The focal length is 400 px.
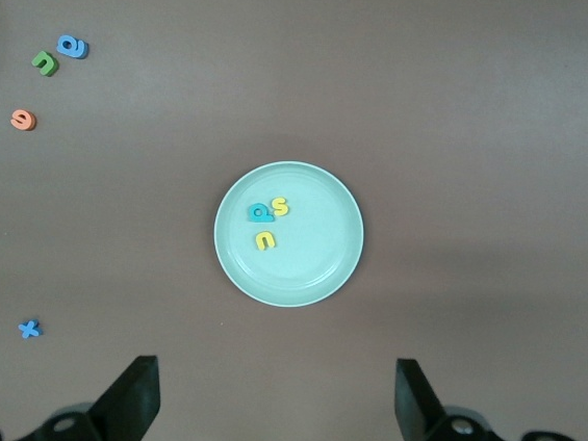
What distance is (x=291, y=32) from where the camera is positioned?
0.516 meters

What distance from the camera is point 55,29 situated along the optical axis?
0.524 metres

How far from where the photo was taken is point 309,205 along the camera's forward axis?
0.549 meters

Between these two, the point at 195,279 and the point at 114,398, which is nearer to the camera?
the point at 114,398

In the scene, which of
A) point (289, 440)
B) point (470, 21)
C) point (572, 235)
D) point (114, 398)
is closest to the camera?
point (114, 398)

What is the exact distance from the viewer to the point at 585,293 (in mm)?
563

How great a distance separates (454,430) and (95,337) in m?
0.611

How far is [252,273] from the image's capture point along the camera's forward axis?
0.564 m

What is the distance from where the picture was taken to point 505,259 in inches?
21.99

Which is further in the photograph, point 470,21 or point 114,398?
point 470,21

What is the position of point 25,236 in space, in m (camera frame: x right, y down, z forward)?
(-0.377, 0.023, 0.574)

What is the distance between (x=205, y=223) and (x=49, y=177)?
0.221 meters

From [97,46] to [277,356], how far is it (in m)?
0.490

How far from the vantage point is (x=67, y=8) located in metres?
0.520

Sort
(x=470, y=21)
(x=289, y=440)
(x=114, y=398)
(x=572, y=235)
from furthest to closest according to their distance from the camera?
(x=289, y=440)
(x=572, y=235)
(x=470, y=21)
(x=114, y=398)

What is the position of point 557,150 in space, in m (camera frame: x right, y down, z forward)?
(0.358, -0.095, 0.531)

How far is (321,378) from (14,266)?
0.471 m

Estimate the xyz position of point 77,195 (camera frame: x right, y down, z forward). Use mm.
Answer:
(-298, -35, 561)

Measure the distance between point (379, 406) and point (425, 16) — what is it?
55.4 cm

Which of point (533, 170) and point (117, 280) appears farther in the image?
point (117, 280)

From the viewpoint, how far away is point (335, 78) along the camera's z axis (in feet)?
1.719

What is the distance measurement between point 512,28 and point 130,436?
0.596m

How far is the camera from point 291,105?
1.745 ft
